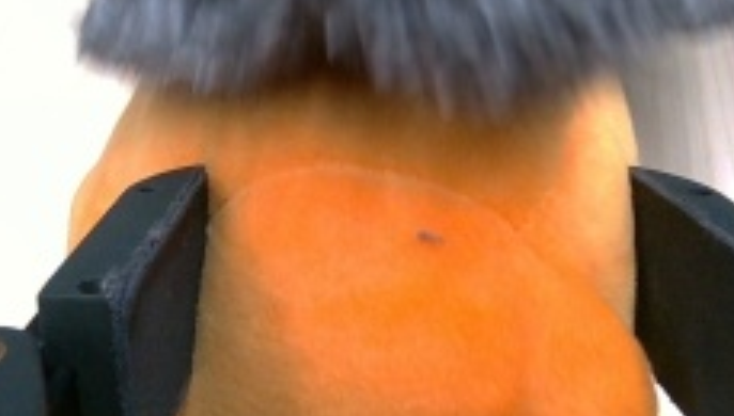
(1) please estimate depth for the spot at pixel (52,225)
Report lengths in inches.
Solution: approximately 9.3 inches
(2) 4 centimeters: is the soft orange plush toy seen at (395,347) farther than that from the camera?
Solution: yes
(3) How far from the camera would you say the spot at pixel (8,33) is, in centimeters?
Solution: approximately 29.9 centimeters
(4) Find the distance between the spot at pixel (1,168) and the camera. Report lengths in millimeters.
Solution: approximately 253 millimeters
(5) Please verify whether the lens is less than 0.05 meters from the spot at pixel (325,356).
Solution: no
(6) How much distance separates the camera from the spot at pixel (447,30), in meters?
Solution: approximately 0.079 meters
